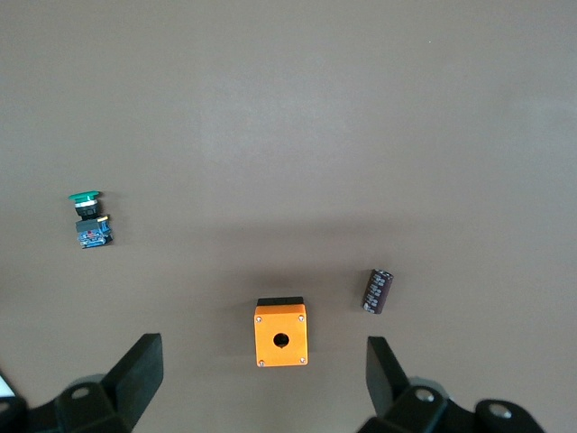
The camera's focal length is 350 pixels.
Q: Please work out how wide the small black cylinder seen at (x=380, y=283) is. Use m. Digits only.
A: 0.033
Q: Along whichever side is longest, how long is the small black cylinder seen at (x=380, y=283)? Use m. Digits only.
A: 0.067
